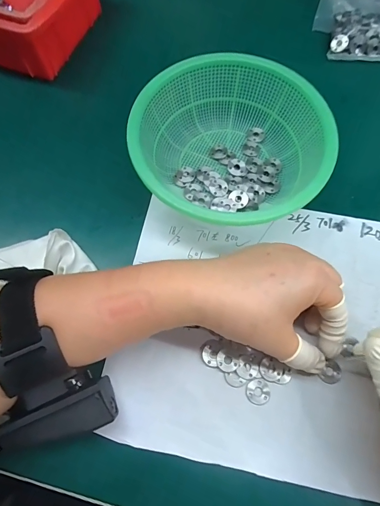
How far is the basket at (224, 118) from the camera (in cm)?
27.6
